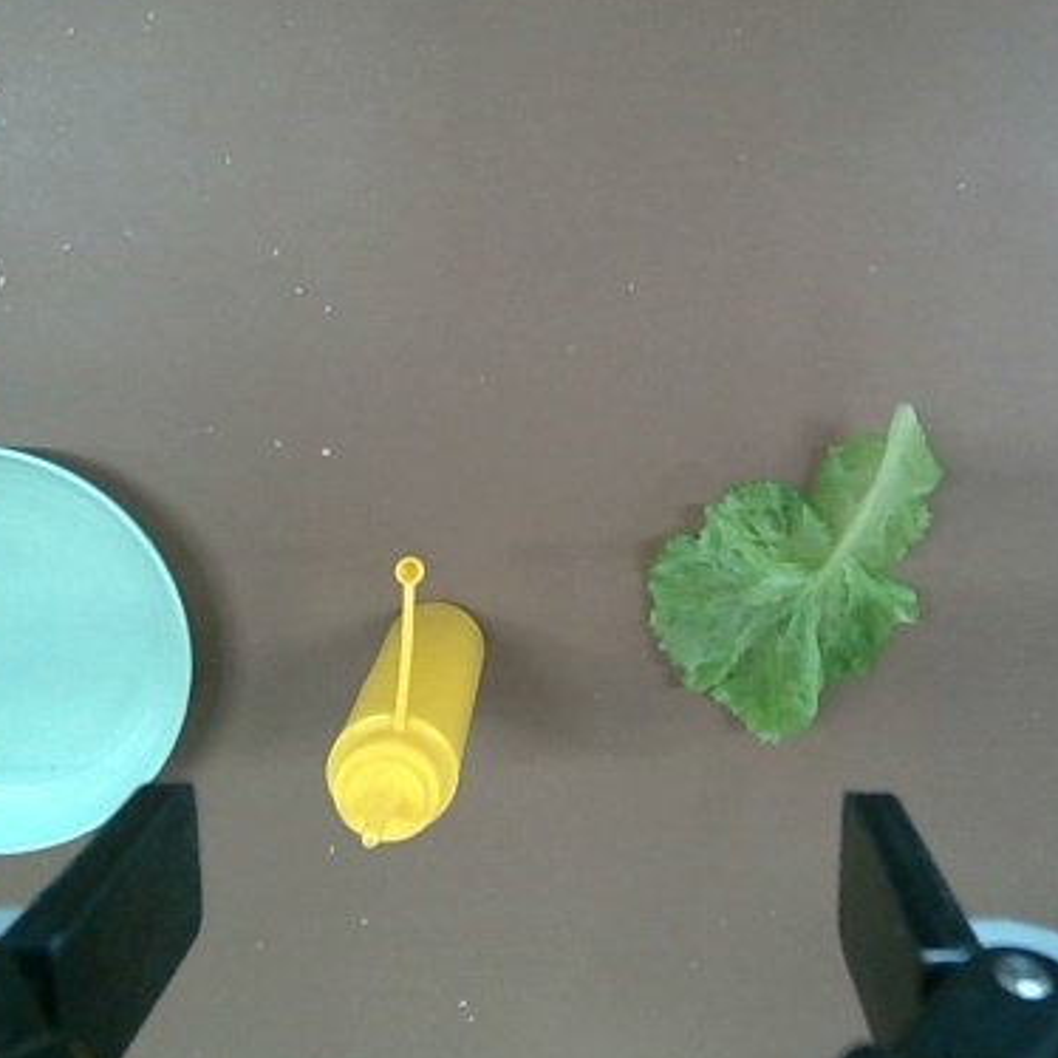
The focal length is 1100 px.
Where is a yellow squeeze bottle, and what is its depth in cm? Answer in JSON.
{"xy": [397, 753], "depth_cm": 38.6}
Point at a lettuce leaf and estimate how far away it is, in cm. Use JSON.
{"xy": [779, 603], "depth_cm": 52.0}
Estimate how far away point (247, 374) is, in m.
0.51
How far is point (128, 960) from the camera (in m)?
0.13
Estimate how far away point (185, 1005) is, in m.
0.56
